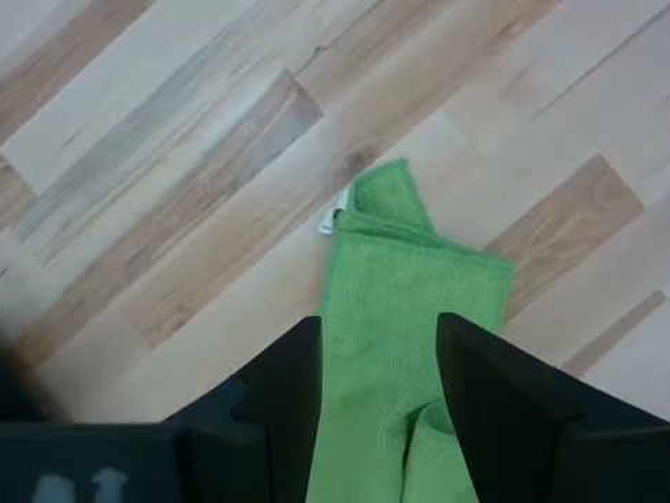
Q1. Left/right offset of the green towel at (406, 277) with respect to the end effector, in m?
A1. 0.033 m to the right.

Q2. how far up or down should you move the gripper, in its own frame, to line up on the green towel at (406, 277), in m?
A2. 0.051 m down.

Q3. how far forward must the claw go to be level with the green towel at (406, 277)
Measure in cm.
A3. 15.9 cm.

